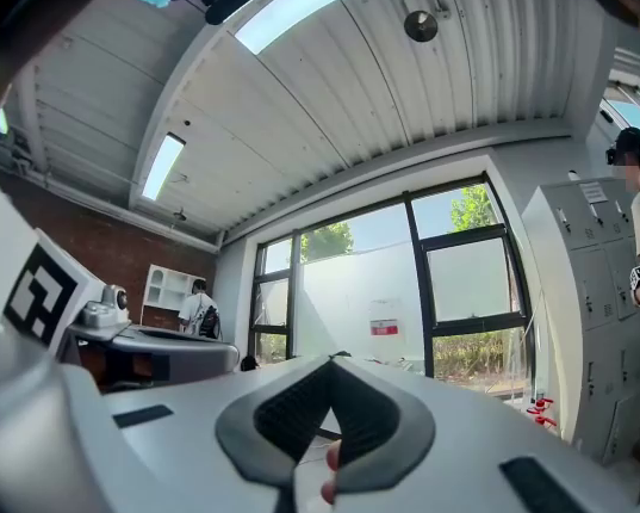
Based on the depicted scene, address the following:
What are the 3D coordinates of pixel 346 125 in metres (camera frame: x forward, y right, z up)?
(1.512, 0.230, 1.256)

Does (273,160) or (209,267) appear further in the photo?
(209,267)

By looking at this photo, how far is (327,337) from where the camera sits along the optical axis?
2007 millimetres

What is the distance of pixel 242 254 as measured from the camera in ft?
10.027

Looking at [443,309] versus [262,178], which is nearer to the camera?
[443,309]

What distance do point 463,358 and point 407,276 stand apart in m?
0.943

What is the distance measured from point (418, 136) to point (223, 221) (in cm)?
324.6

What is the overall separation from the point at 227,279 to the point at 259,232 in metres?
1.123

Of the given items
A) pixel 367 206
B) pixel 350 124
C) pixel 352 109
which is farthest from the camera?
pixel 367 206

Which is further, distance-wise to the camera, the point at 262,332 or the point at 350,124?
the point at 262,332

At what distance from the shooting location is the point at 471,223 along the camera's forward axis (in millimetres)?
1423

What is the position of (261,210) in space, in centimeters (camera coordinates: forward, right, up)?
(283.4, -94.7, 74.6)

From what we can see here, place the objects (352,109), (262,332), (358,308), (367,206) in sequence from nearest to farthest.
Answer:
1. (352,109)
2. (358,308)
3. (367,206)
4. (262,332)

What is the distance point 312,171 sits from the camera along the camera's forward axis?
2084mm

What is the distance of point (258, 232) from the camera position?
2.945 meters

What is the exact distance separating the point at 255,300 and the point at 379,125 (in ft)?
9.729

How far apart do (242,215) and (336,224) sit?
5.462ft

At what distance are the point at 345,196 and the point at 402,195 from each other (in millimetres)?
674

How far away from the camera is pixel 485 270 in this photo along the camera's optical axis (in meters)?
1.236

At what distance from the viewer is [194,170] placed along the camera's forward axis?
195.0 centimetres

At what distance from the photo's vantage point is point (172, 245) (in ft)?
9.566

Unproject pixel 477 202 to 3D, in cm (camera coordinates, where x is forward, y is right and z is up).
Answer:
(143.3, 160.9, 59.5)

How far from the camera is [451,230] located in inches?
60.17
